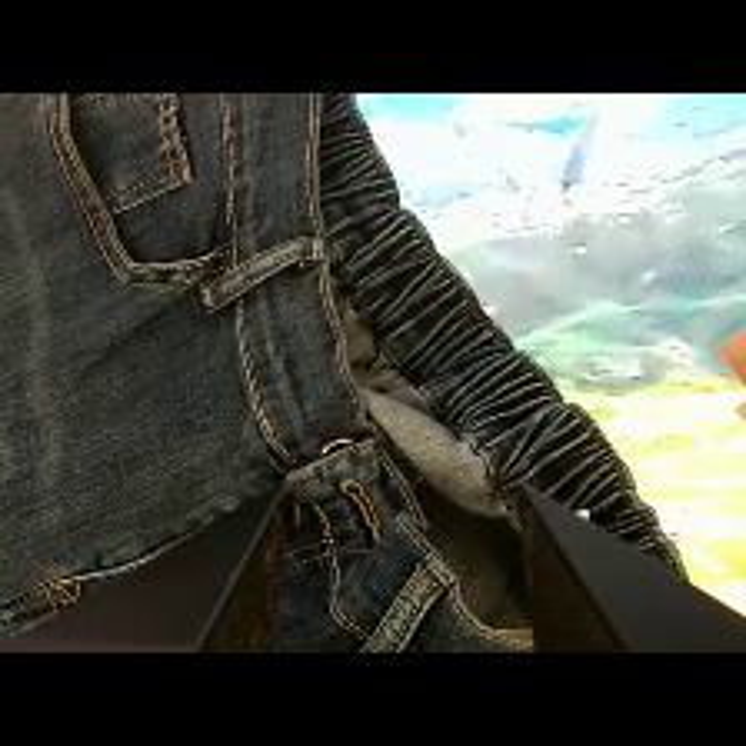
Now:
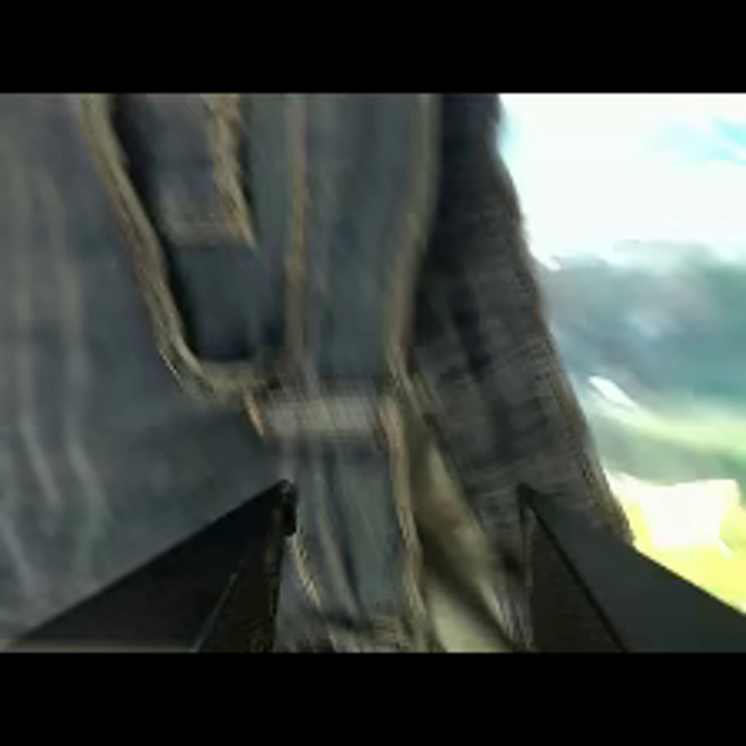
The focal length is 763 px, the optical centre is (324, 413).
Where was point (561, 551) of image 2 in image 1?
on the gripper
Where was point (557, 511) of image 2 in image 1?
on the gripper
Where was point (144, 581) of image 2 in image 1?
on the gripper
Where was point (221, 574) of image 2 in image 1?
on the gripper
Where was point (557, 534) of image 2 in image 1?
on the gripper
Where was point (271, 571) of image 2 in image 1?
on the gripper
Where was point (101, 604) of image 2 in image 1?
on the gripper
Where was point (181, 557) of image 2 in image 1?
on the gripper
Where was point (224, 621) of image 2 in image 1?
on the gripper
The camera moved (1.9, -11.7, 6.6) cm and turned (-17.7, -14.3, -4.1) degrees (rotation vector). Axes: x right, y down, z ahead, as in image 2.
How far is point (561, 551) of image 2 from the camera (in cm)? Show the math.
Same point in image 1: it moves with the camera, so can't triangulate
Depth by eye: about 13.2 cm
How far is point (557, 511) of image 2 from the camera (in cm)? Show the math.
Same point in image 1: it moves with the camera, so can't triangulate
Depth by eye: about 14.8 cm
